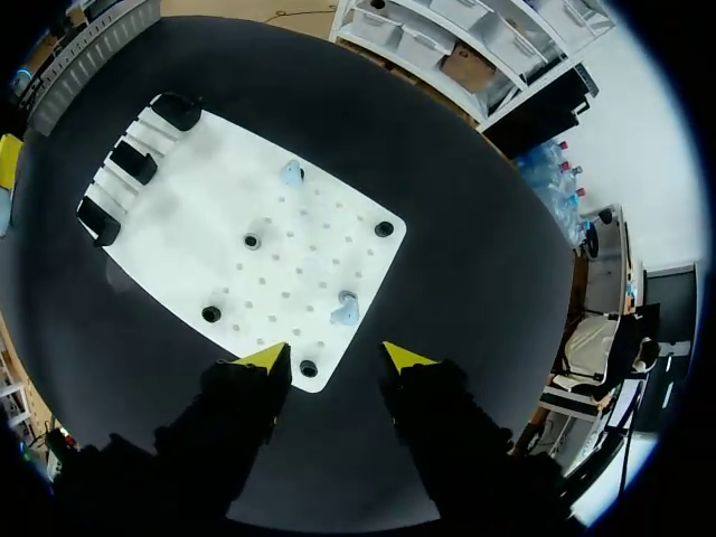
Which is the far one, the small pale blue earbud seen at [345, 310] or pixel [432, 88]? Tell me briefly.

Pixel [432, 88] is further away.

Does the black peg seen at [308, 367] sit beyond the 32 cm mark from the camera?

no

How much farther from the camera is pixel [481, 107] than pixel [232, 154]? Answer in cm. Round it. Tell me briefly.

The gap is 96 cm.

